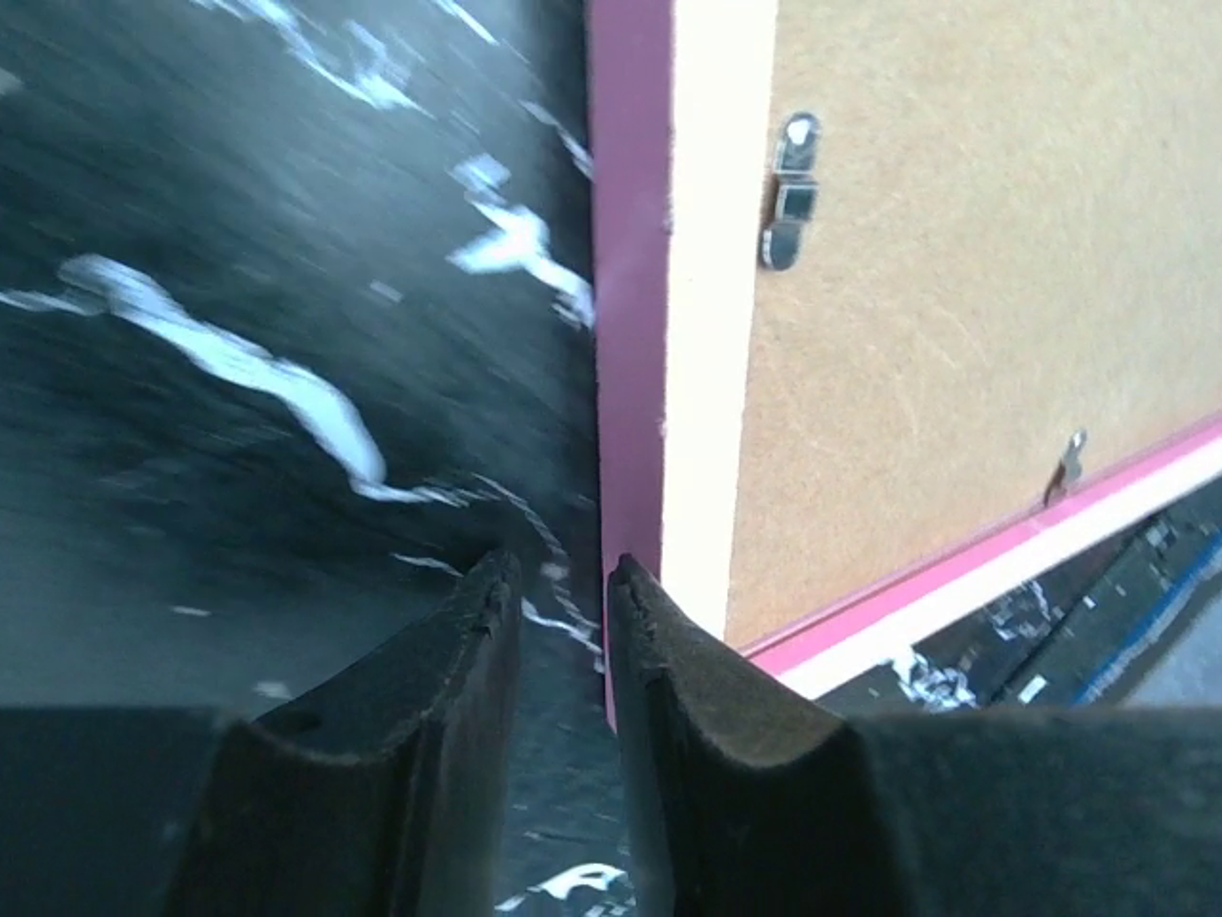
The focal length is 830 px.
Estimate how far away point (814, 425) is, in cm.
16.7
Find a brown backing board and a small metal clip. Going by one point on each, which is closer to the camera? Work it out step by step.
Brown backing board: pixel (1100, 243), depth ~ 18.9 cm
Small metal clip: pixel (802, 132), depth ~ 13.1 cm
Compare the depths: 13.1 < 18.9
Closer: small metal clip
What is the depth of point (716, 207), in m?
0.119
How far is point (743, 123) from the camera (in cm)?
11.6
